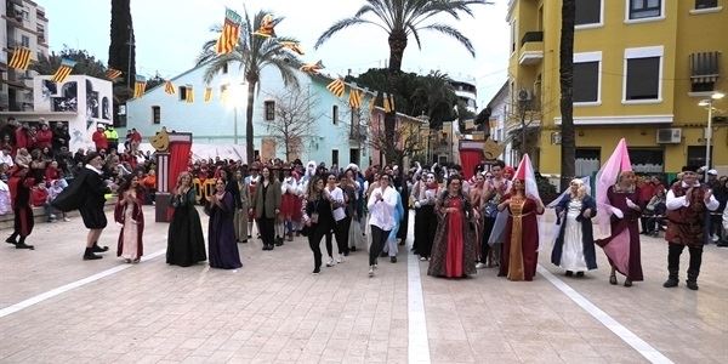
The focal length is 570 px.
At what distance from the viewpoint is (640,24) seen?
23375 mm

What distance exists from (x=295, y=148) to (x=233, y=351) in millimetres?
37489

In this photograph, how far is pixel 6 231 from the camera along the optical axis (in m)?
13.3

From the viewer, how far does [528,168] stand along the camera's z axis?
365 inches

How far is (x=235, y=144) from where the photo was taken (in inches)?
1534

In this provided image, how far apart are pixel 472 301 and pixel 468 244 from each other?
1539 millimetres

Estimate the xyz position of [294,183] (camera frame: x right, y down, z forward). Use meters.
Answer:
(-1.57, 0.04, 12.76)

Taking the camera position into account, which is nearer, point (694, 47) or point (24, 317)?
point (24, 317)

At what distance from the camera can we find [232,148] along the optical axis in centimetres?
3544

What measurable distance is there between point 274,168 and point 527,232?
5.74 m

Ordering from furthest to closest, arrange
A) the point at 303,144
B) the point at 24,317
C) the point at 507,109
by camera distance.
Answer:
1. the point at 303,144
2. the point at 507,109
3. the point at 24,317

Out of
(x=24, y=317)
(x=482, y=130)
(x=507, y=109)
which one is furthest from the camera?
(x=482, y=130)

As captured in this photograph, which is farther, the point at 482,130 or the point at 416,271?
the point at 482,130

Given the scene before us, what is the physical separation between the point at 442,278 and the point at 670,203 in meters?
3.62

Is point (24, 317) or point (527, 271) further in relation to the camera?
point (527, 271)

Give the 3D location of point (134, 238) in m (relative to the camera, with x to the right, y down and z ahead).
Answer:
(-3.97, 0.97, 9.77)

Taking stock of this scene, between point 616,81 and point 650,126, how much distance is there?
2357 millimetres

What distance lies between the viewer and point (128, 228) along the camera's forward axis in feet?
32.1

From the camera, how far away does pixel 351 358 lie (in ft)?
17.1

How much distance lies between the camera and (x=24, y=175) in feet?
35.0

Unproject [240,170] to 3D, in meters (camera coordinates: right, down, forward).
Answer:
(-2.76, -0.26, 12.70)

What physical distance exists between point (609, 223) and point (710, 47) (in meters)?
18.6

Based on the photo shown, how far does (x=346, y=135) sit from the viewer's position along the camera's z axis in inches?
1898
